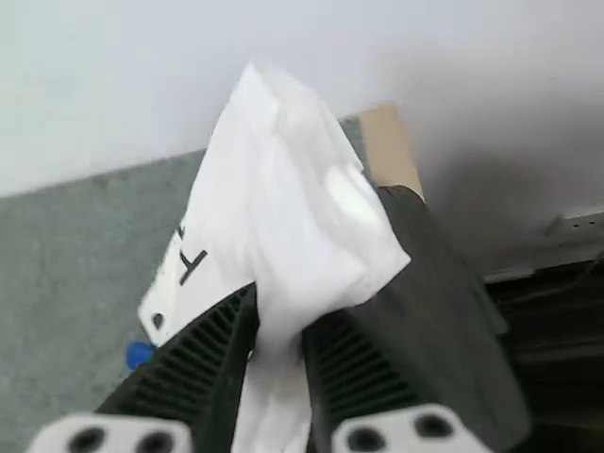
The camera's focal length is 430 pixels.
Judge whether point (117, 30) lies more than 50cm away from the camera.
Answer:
No.
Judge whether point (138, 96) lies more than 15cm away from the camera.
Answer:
Yes.
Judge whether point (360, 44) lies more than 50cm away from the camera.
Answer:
No.
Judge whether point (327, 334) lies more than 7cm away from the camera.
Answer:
Yes.
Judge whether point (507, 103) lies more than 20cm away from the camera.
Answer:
Yes.
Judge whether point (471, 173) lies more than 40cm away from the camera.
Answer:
Yes.
